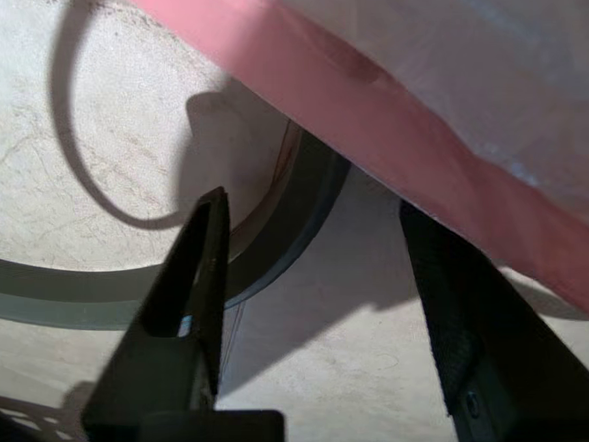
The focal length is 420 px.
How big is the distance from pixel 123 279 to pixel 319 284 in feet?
0.24

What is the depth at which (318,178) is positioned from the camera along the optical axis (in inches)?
4.22

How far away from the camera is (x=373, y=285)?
0.15 m

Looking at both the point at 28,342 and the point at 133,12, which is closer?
the point at 133,12

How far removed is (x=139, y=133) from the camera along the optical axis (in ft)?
0.38

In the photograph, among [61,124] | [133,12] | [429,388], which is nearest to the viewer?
[133,12]

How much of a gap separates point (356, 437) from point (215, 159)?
24.2 centimetres

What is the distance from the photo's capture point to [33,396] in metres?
0.34

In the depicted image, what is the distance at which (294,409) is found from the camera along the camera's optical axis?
0.844 feet

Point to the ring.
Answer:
[29,294]

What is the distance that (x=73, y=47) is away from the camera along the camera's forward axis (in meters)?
0.10

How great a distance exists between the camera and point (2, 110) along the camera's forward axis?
0.12 metres

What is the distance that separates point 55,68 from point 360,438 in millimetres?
281

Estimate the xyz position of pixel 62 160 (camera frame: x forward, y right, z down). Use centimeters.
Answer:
(12.9, -7.3, -1.9)

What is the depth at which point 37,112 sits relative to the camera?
0.380 feet

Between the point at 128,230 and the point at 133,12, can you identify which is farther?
the point at 128,230

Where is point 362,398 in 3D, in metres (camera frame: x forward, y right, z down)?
(0.231, 0.038, 0.098)

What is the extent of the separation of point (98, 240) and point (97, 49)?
0.265ft
